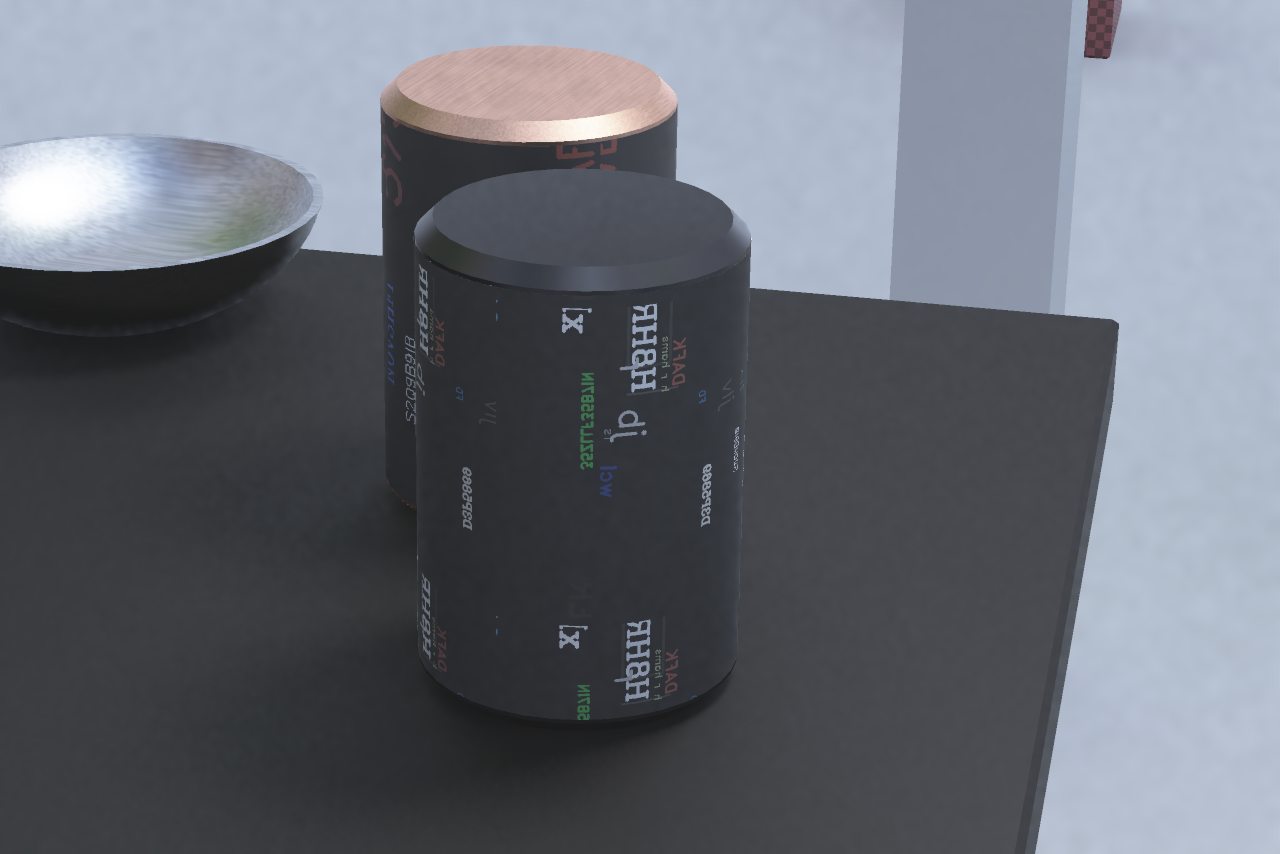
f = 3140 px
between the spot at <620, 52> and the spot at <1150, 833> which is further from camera The spot at <620, 52>.
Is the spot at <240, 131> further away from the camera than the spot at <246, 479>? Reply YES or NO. YES.
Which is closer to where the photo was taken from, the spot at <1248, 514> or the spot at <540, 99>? The spot at <540, 99>.
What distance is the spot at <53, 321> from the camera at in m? 0.89 metres.
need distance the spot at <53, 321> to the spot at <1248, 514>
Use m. 1.80 metres.
